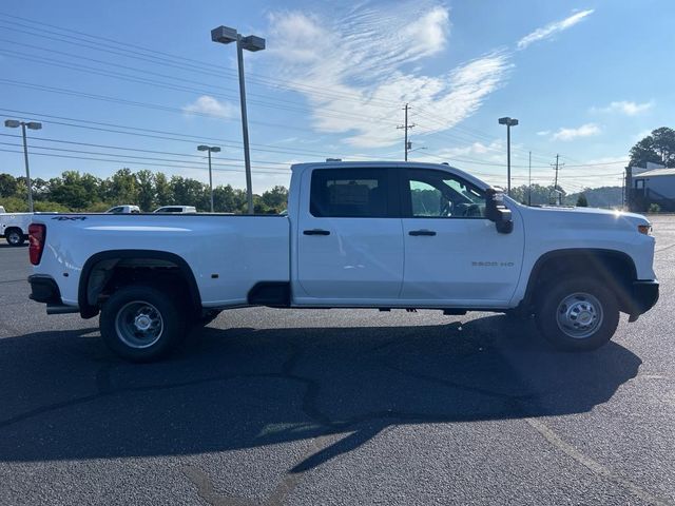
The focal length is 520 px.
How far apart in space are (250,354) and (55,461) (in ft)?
8.28

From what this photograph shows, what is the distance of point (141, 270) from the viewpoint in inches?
225

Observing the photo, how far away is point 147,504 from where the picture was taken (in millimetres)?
2926

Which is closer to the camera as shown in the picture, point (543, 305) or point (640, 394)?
point (640, 394)

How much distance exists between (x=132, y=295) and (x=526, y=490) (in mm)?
4157

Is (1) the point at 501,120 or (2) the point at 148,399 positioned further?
(1) the point at 501,120

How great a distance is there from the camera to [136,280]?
5664 mm

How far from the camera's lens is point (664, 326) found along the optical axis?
6.70 meters

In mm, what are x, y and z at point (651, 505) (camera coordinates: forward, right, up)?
(2875, 1749, -1408)

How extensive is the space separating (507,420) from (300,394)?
1.74 m

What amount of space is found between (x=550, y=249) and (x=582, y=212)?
541mm

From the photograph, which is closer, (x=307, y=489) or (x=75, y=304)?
(x=307, y=489)

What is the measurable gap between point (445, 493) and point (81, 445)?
253 centimetres

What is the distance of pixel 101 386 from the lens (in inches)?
190

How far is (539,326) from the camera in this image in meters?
5.61

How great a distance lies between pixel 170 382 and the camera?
492 cm

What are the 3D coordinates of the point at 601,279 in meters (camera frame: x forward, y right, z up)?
(5.63, 2.89, -0.29)

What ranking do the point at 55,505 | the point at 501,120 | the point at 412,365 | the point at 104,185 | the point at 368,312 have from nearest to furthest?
the point at 55,505 → the point at 412,365 → the point at 368,312 → the point at 501,120 → the point at 104,185

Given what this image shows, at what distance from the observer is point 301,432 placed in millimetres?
3805

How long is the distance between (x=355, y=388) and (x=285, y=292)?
1.38 meters

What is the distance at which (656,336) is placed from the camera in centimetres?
623

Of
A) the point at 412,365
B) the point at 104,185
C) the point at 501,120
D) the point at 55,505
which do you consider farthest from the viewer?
the point at 104,185

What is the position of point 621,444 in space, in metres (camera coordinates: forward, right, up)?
(3.58, 1.97, -1.33)
